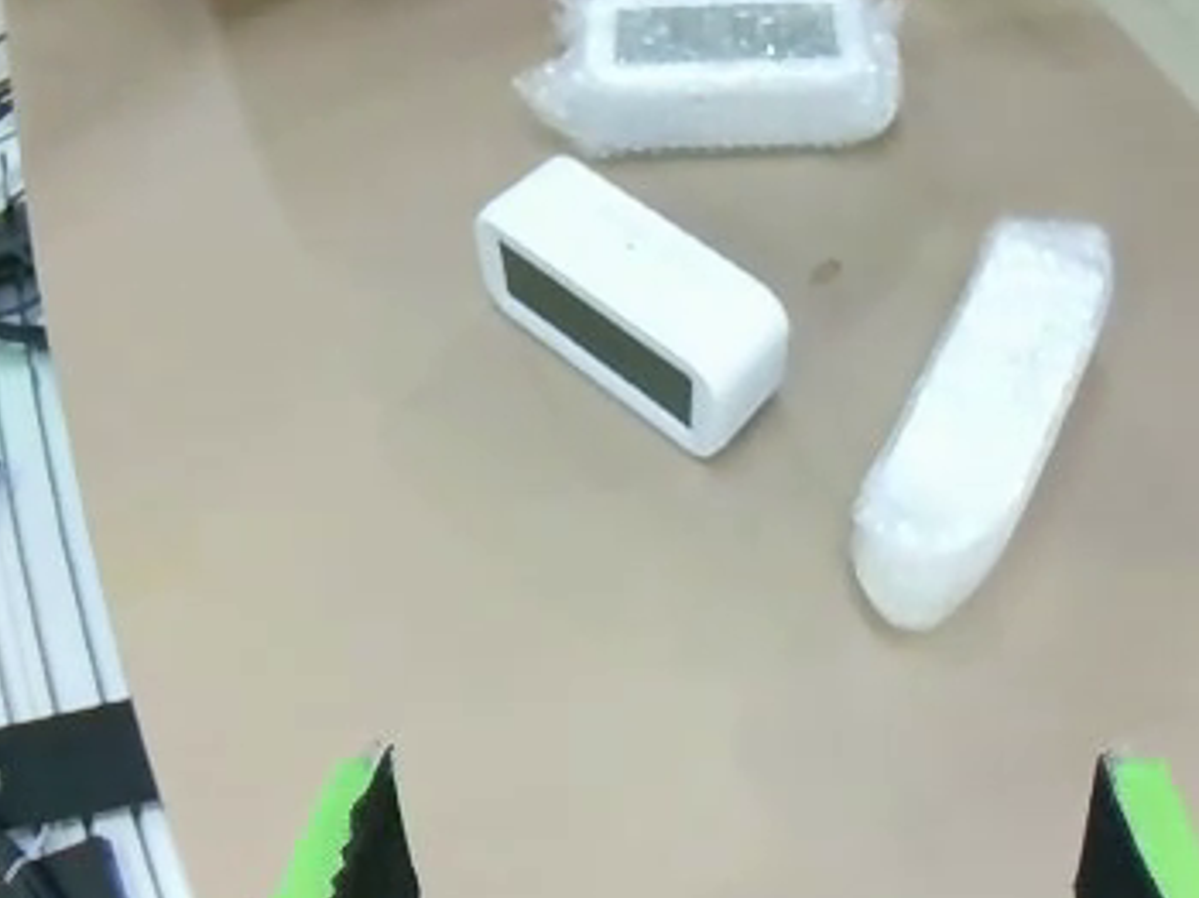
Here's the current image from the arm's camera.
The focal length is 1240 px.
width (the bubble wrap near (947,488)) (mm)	56
